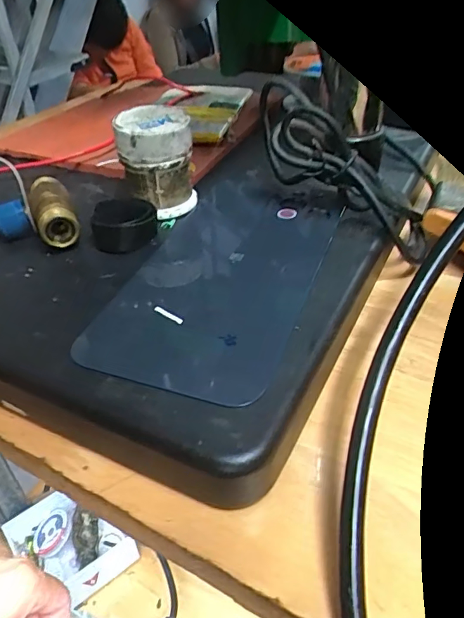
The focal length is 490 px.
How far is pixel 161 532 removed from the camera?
140mm

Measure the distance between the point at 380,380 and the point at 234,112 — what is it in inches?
8.67

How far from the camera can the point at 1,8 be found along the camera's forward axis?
97.8 centimetres

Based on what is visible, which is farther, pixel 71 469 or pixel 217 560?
pixel 71 469

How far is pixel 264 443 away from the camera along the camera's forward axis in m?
0.14

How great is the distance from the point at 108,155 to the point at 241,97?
0.10 metres

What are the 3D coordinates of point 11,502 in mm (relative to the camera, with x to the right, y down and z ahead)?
(-239, 210, 531)

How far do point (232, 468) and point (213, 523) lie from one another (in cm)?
2.0

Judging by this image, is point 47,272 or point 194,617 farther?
point 194,617

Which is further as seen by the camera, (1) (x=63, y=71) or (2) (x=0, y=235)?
(1) (x=63, y=71)

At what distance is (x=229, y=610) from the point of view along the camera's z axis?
0.48 meters

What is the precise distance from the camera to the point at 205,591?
1.630 ft

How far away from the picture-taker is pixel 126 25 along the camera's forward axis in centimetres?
168.0

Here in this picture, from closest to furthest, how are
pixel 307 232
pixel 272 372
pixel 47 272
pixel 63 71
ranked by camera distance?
1. pixel 272 372
2. pixel 47 272
3. pixel 307 232
4. pixel 63 71

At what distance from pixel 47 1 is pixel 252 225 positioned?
1.29m

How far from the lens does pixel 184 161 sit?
0.725ft

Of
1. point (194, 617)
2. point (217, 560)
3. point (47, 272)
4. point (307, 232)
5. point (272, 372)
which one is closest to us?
point (217, 560)

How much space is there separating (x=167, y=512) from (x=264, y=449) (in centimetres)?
3.6

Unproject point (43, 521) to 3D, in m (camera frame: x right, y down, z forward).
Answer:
(-0.205, 0.231, 0.532)

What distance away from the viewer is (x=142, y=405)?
0.486 feet

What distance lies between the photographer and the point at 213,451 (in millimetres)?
135

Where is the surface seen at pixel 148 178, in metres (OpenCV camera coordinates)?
(-0.038, -0.059, 0.220)

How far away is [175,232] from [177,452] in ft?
0.41
